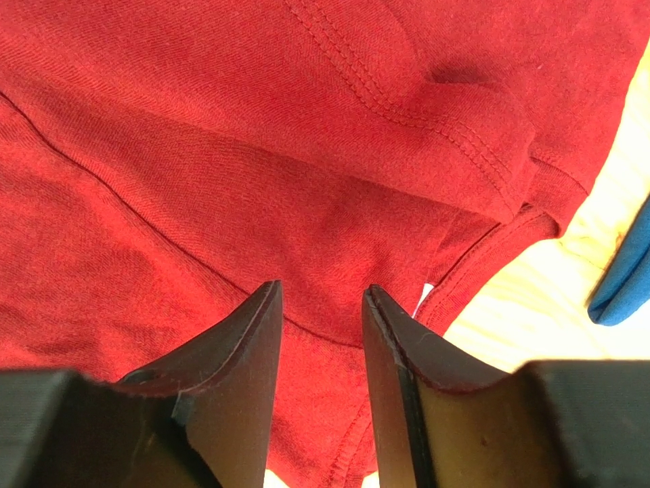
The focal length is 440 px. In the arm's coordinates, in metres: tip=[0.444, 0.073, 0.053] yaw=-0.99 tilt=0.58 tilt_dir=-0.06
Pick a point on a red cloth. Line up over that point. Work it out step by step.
Red cloth: at (164, 153)
Where the gripper would land: (292, 254)
Offset right in the image ≈ -0.043 m
Offset up in the image ≈ 0.045 m
Image right, in the arm's axes = (cos(yaw), sin(yaw)) = (cos(-0.99), sin(-0.99)) = (0.549, -0.836)
Image up, in the arm's axes = (-sin(yaw), cos(yaw)) = (0.836, 0.549)
Move = offset right × image right + offset up × image up = -0.043 × (0.549, -0.836) + 0.045 × (0.836, 0.549) = (0.014, 0.061) m
Goal = tip + move = (0.444, 0.073) + (0.014, 0.061) = (0.458, 0.134) m
Distance to move = √(0.014² + 0.061²) = 0.063 m
Lined up already (within 0.02 m)? 0.063 ≥ 0.02, so no
